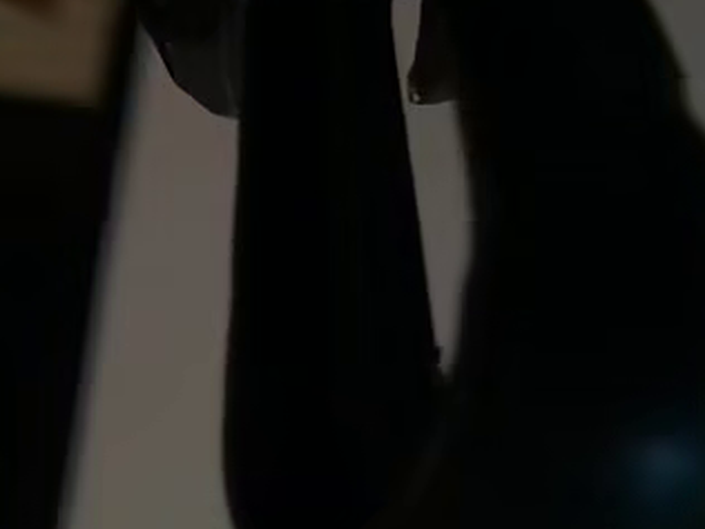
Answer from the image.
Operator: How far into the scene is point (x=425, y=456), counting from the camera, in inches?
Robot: Approximately 2.2 inches.
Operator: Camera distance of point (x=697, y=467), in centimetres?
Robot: 5.1 centimetres.
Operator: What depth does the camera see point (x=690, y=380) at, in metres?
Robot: Around 0.051 metres.
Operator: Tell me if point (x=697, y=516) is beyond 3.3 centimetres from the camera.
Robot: yes
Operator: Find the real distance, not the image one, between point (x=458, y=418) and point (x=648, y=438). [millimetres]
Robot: Roughly 11 millimetres in a straight line.
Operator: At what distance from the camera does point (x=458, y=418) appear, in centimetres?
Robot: Around 5.5 centimetres.
